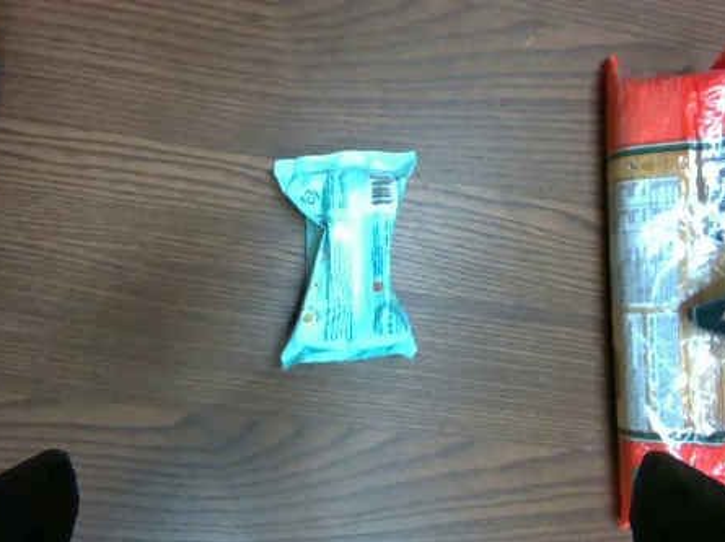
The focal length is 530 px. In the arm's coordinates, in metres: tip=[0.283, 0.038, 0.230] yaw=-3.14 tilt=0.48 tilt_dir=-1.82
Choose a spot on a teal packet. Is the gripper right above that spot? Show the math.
Teal packet: at (346, 186)
Going straight down, the gripper lands at: (296, 354)
Error right in the image ≈ 0.026 m
Error up in the image ≈ 0.097 m
Image right, in the arm's axes = (cos(yaw), sin(yaw)) = (cos(-3.14), sin(-3.14)) = (-1.000, -0.002)
Image up, in the arm's axes = (-sin(yaw), cos(yaw)) = (0.002, -1.000)
Move = error right × image right + error up × image up = 0.026 × (-1.000, -0.002) + 0.097 × (0.002, -1.000) = (-0.026, -0.097) m
New position = tip + move = (0.283, 0.038) + (-0.026, -0.097) = (0.257, -0.059) m
Distance to move = √((-0.026)² + (-0.097)²) = 0.100 m
Lined up (within 0.02 m)? 0.100 ≥ 0.02, so no
